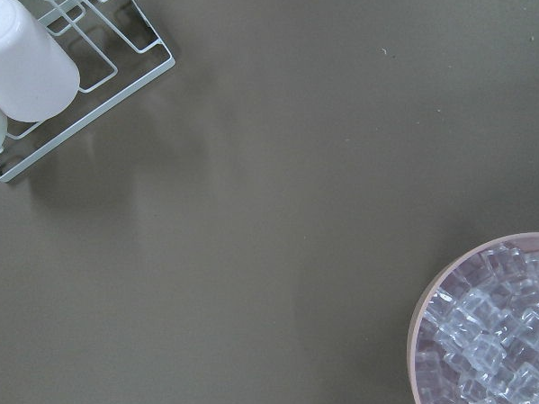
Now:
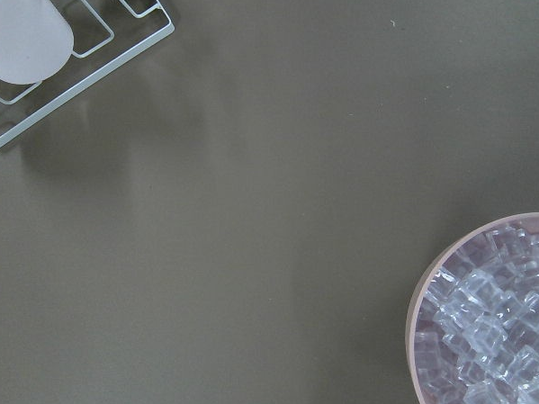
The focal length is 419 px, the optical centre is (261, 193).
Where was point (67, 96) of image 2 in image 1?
[73, 130]
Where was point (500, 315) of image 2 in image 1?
[499, 333]
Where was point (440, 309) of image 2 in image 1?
[439, 328]
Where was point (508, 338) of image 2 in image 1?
[508, 356]
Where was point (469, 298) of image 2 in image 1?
[467, 317]
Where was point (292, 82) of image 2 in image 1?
[289, 110]
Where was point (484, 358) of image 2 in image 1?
[485, 376]
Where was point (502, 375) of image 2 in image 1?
[503, 393]
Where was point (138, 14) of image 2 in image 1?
[140, 50]
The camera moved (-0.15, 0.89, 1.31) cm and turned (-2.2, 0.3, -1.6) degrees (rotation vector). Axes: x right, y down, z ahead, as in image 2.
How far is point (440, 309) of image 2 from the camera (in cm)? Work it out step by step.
In image 1: (439, 328)
Lens distortion: small
Corrected for the turn = (439, 328) rotated by (2.2, -0.3, 1.6) degrees = (431, 315)
Parallax in x = 431 - 440 = -9 px, too small to triangulate
Depth ≈ 32.9 cm
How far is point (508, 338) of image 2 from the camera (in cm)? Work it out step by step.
In image 1: (508, 356)
Lens distortion: small
Corrected for the turn = (508, 356) rotated by (2.2, -0.3, 1.6) degrees = (497, 344)
Parallax in x = 497 - 508 = -11 px
Pixels from centre = 497 - 261 = 236 px
Depth = (focal length * move right - pixels from centre * move ahead) / parallax = (419 * (-0.15) - 236 * 1.31) / (-11) = (-62.85 - 309.16) / (-11) = -372.01 / (-11) = 33.8 cm
